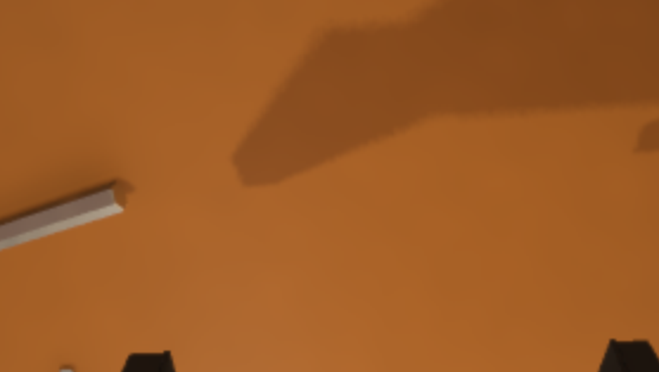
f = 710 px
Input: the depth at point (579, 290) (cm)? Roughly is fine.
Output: 24
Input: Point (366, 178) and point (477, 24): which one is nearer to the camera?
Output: point (477, 24)
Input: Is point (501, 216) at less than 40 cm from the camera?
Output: Yep.
